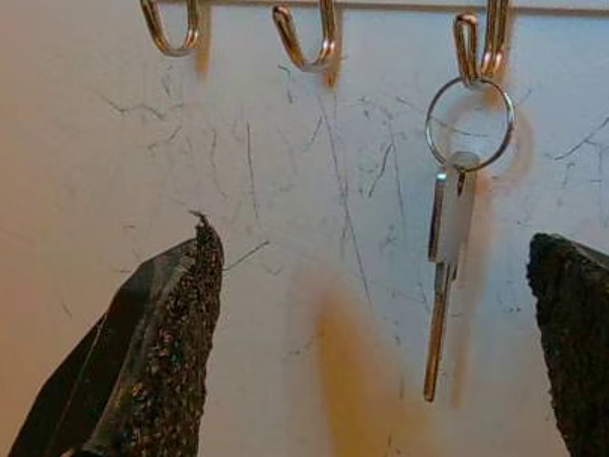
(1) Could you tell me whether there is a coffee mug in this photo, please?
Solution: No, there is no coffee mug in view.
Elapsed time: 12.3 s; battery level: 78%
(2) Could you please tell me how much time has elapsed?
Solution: The elapsed time is 12.3 s.
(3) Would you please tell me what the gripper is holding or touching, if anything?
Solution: The gripper's jaws are open and don't appear to be holding anything.
(4) How far does the camera sit from point (148, 242), in centimetres? No need to be exact. Answer in JSON.
Solution: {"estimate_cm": 19}
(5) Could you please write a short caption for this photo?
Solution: A key hangs from a hook in front of a scuffed, pale wall.
